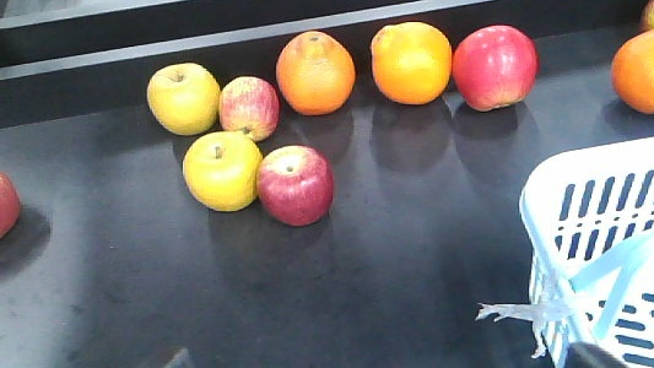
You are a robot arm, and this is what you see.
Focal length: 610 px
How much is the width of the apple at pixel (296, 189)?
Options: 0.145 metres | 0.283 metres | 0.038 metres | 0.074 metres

0.074 metres

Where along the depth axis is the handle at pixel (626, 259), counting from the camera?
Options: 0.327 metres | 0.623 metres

0.327 metres

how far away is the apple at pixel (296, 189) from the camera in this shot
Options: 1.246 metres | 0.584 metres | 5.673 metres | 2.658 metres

0.584 metres

